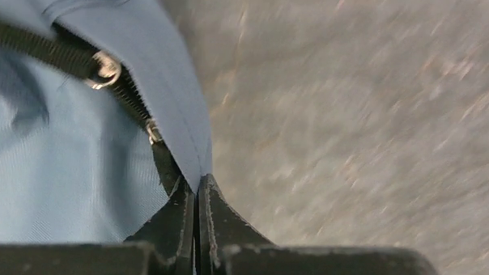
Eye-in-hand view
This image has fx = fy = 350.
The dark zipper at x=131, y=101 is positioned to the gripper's left.
